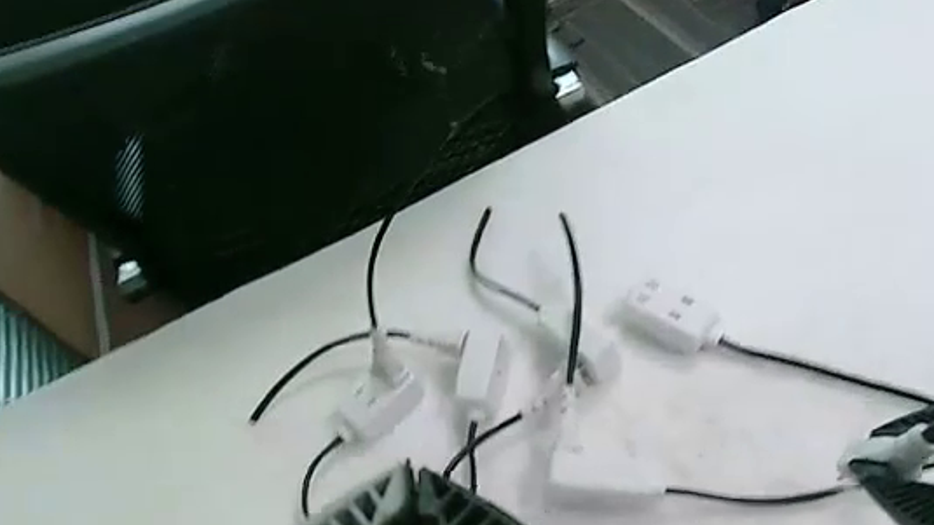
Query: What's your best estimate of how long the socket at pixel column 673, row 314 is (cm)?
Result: approximately 5.6 centimeters
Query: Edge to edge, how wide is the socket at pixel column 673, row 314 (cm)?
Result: approximately 3.3 centimeters
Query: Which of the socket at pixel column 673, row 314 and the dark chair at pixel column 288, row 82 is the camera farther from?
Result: the dark chair
